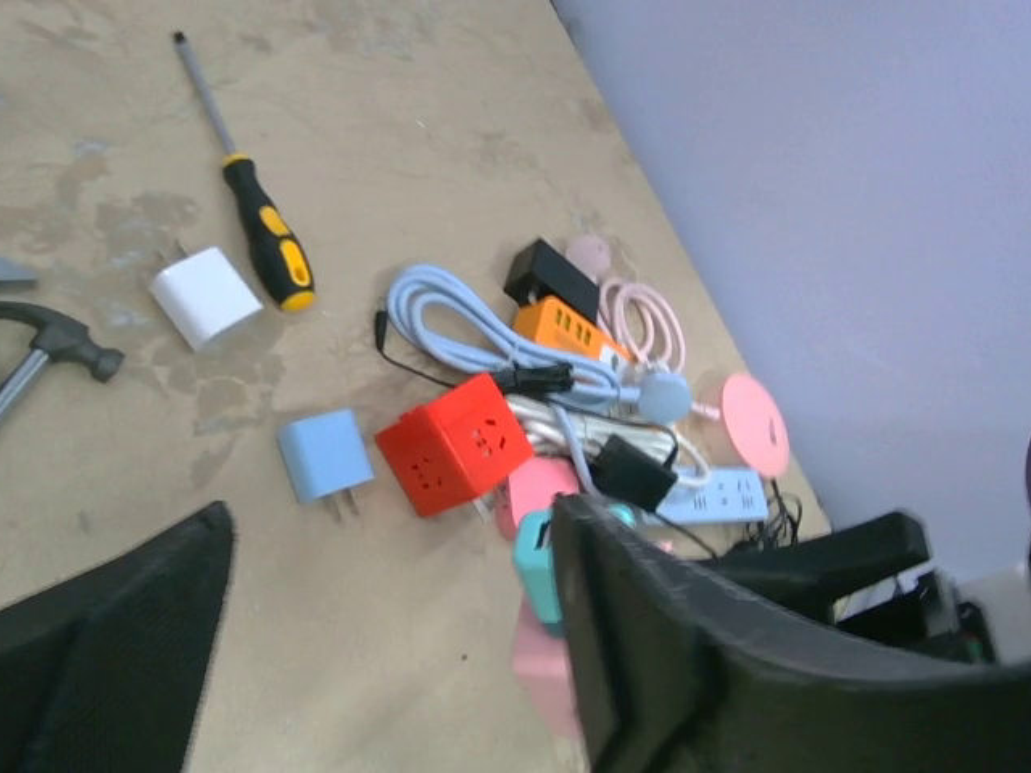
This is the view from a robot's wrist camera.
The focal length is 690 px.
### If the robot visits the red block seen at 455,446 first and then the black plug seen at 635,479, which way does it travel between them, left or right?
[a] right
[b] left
a

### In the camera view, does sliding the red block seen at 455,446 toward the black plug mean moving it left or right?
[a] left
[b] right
b

